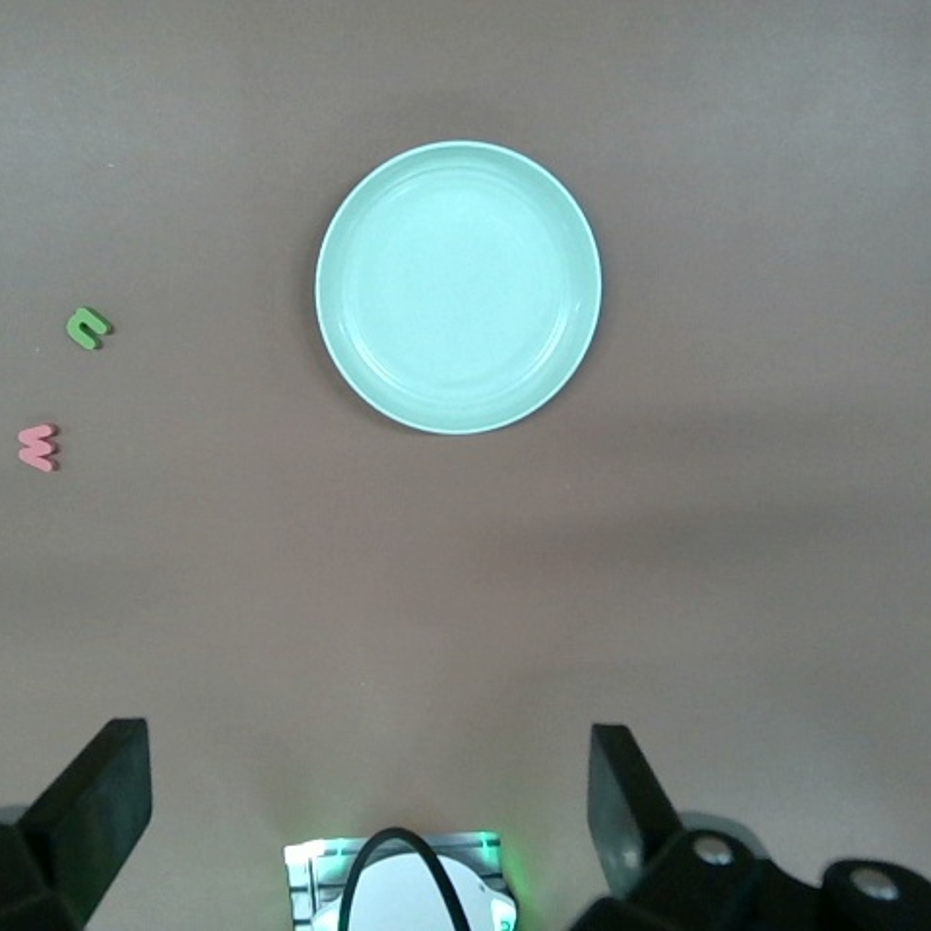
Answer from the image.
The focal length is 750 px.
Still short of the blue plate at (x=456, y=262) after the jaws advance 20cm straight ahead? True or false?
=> true
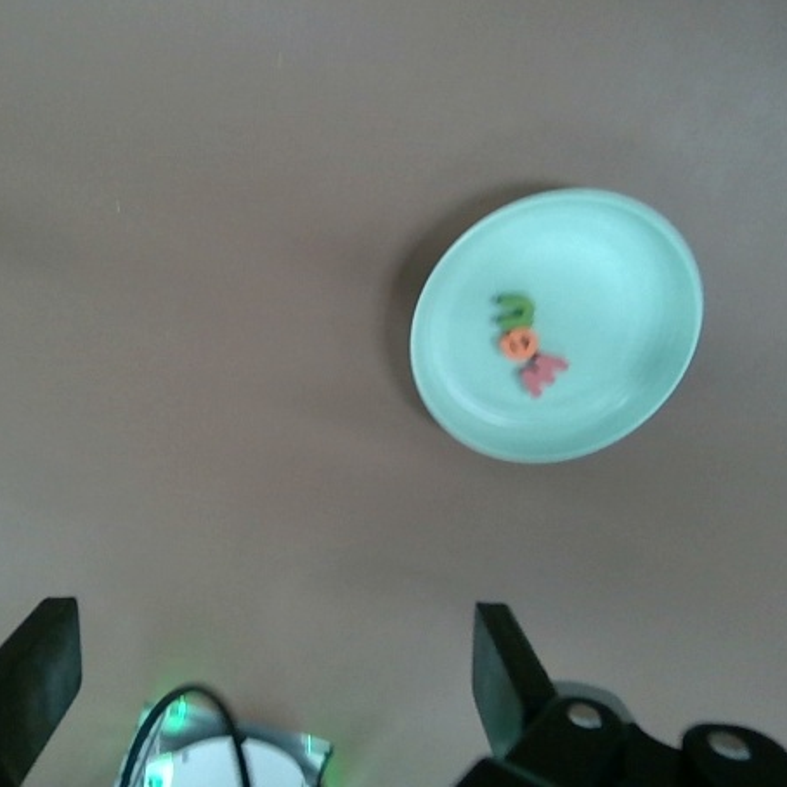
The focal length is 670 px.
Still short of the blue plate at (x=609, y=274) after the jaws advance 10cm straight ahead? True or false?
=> true
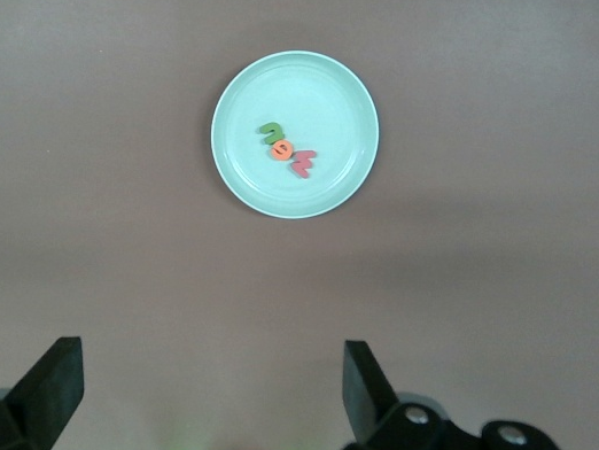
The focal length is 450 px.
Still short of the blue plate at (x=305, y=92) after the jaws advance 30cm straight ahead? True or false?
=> true
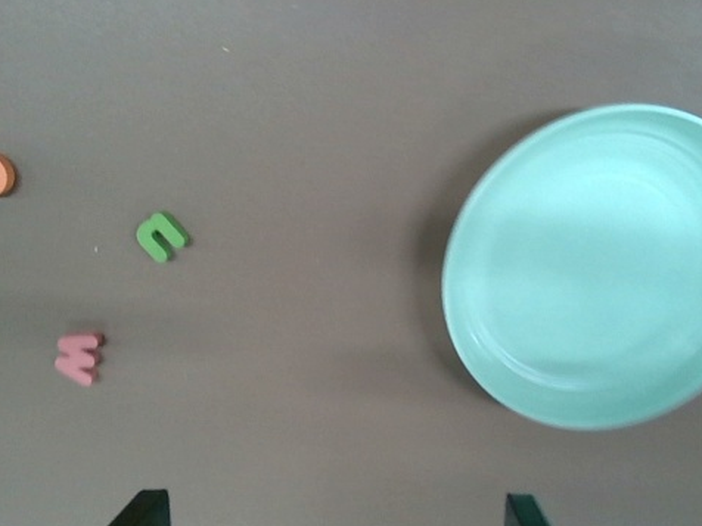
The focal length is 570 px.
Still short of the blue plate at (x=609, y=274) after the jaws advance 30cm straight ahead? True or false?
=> false
